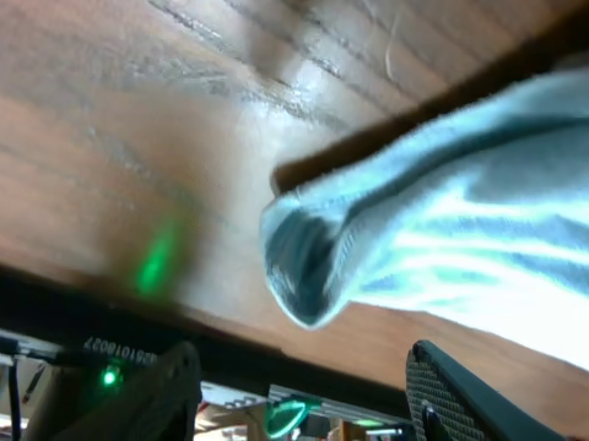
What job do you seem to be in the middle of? Handling or folding cloth
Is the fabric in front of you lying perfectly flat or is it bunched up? It is bunched up, with creases and a rounded fold at its near end.
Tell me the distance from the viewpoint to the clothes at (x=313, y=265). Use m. 0.128
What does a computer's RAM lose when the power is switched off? It loses the data it was temporarily holding, because ordinary RAM is volatile.
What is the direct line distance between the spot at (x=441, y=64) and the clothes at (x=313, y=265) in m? 0.071
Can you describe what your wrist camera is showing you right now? A light blue piece of fabric lies on a brown wooden surface with visible grain and a few scuffs. Along the bottom are dark gripper parts, with a black bar that has a printed number on it. A green light glows near the lower left and reflects off the wood.
